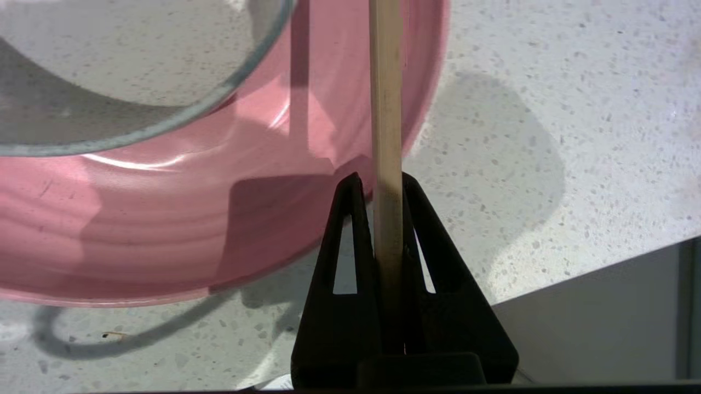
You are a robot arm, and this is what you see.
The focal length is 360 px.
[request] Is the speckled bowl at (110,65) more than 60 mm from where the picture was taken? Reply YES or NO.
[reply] YES.
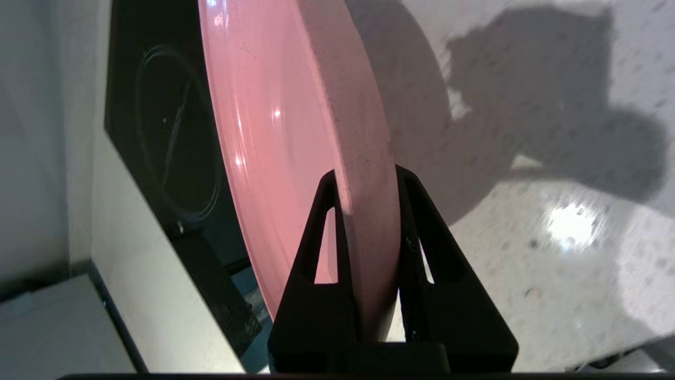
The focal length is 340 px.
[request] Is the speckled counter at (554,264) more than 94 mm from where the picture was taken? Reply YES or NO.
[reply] YES.
